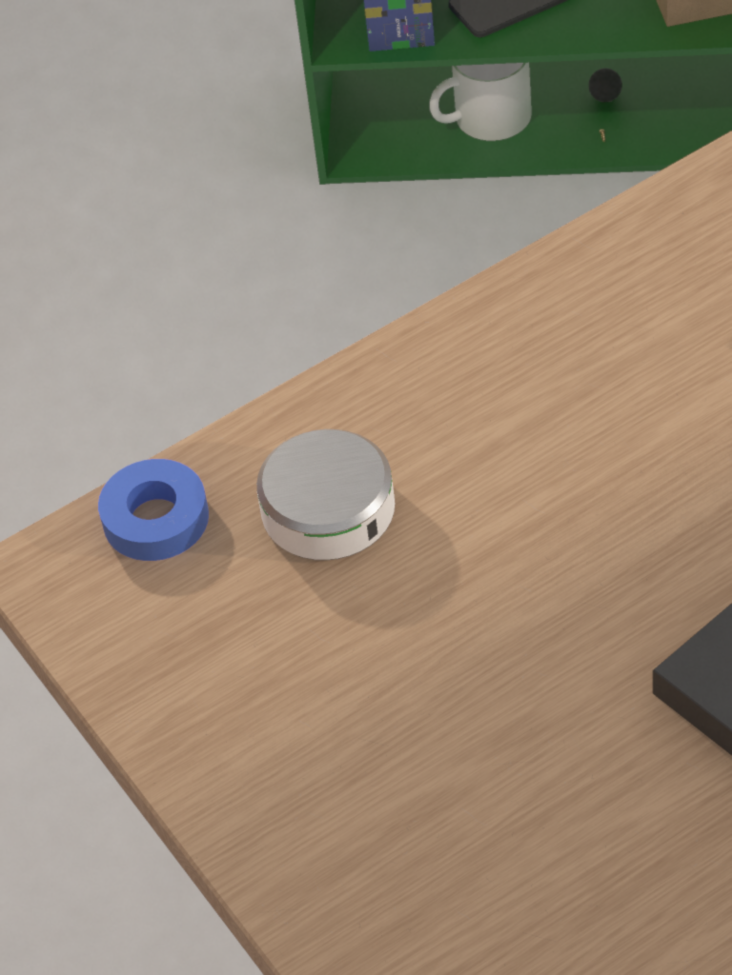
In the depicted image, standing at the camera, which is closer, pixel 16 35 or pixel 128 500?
pixel 128 500

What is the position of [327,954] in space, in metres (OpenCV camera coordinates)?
(-0.022, 0.262, 1.496)

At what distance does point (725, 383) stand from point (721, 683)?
0.257 meters

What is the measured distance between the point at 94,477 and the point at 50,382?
0.153 metres

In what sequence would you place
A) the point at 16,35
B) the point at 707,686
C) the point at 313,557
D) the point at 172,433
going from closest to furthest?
the point at 707,686 → the point at 313,557 → the point at 172,433 → the point at 16,35

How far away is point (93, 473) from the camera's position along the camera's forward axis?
286.6cm

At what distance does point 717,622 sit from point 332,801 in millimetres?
252

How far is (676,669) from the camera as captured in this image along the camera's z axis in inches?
61.67

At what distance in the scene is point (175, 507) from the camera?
1.686 m

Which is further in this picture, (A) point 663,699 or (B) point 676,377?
(B) point 676,377

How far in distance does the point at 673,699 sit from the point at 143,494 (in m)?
0.372

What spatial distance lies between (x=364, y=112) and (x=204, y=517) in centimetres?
155.7

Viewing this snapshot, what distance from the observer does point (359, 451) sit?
1.681 m

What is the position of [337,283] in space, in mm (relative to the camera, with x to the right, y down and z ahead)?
(-32, -231, 3013)

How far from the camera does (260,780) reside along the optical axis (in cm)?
157.3

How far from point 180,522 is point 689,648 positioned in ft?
1.090

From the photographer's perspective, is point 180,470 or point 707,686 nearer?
point 707,686

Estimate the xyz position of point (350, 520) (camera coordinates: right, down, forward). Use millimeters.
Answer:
(-10, 20, 1648)

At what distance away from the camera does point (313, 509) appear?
5.428 ft

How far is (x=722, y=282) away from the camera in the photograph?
179.4cm

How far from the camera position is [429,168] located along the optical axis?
3105 mm

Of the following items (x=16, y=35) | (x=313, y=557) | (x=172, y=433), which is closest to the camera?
(x=313, y=557)

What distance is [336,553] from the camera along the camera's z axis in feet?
5.456
